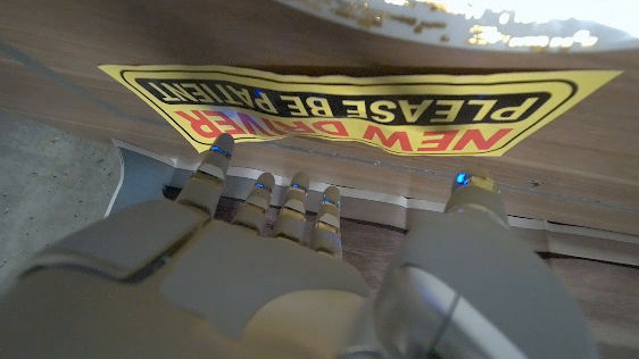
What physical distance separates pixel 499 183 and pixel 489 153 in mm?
103

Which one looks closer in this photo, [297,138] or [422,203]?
[297,138]

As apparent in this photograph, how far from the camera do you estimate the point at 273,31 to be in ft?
0.335

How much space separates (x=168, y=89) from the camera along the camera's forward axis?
172mm

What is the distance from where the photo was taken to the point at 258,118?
188mm

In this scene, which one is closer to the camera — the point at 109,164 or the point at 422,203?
the point at 422,203

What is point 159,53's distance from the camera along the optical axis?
0.135 m

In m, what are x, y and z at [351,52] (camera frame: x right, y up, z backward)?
(0.014, 0.050, -0.106)

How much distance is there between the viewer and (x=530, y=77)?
100 mm

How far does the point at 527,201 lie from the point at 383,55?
1.086 ft

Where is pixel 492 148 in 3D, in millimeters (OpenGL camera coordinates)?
(120, 20, -172)

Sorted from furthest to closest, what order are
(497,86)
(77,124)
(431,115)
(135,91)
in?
(77,124) > (135,91) > (431,115) > (497,86)

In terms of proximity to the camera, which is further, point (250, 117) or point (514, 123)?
point (250, 117)

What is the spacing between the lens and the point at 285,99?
0.147 metres

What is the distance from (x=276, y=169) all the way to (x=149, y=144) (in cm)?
20.3

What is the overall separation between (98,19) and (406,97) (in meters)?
0.147

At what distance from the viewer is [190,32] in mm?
112

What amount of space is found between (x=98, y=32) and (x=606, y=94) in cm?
23.1

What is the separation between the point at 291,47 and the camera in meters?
0.110

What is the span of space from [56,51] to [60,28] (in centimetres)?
3.8

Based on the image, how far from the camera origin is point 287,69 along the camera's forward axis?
0.127m

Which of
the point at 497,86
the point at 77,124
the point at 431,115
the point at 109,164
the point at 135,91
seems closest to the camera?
the point at 497,86

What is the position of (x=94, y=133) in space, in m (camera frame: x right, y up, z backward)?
(-0.358, 0.068, -0.406)
